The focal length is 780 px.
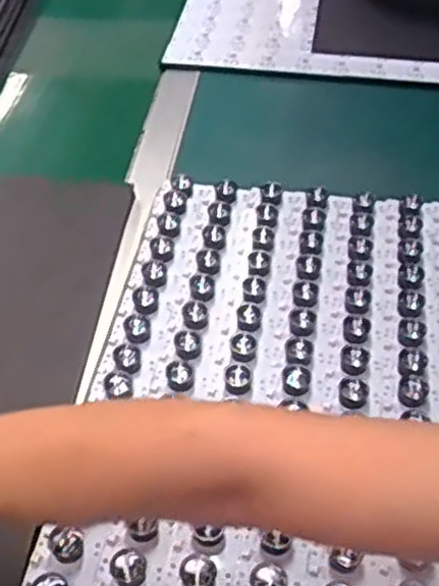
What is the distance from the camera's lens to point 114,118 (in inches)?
35.91

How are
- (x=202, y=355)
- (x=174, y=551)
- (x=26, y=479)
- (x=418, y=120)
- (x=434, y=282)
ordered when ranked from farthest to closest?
(x=418, y=120) → (x=434, y=282) → (x=202, y=355) → (x=174, y=551) → (x=26, y=479)

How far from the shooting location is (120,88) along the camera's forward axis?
0.910 meters

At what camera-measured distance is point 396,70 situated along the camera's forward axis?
943 millimetres

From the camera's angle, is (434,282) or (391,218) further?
(391,218)

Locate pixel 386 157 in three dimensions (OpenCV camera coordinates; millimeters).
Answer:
(203, -164, 961)

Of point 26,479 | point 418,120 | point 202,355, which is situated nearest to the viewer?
point 26,479

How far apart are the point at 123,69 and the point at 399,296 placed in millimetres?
449

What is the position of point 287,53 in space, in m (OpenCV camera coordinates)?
(0.083, -0.289, 0.966)

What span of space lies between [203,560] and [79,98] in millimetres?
624

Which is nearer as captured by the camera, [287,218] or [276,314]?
[276,314]

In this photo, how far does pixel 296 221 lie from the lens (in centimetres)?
73.5

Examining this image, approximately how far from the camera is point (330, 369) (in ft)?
1.992

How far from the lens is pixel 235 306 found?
65.0 centimetres

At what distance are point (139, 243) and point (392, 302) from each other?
23.5cm

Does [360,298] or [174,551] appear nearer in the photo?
[174,551]

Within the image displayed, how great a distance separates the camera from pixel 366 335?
62.9 cm

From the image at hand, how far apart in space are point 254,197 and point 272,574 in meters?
0.393

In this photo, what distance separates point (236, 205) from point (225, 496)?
41.7 cm

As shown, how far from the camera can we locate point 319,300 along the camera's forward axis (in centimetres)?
65.3

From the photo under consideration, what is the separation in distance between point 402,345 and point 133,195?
0.306 meters

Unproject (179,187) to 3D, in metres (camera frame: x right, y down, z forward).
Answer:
(-0.039, -0.102, 0.759)

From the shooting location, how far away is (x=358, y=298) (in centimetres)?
65.6
